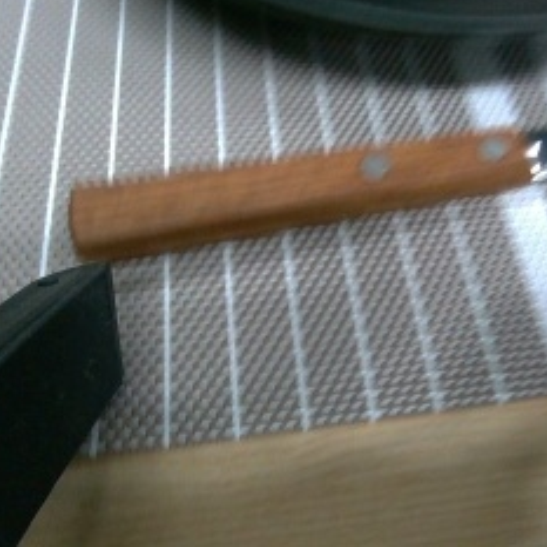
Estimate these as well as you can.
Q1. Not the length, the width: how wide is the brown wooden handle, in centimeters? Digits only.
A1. 1.3

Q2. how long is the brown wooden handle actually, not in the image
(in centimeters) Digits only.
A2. 9.5

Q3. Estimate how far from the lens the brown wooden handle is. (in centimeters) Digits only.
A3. 10.0

